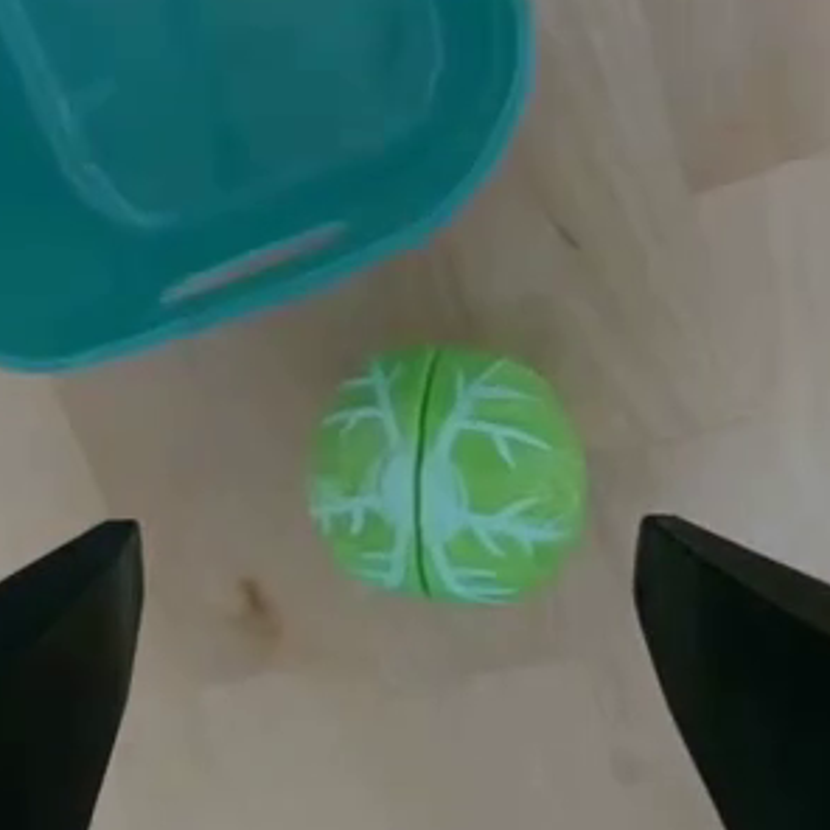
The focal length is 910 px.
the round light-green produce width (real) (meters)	0.048
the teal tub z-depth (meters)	0.178
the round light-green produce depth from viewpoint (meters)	0.151
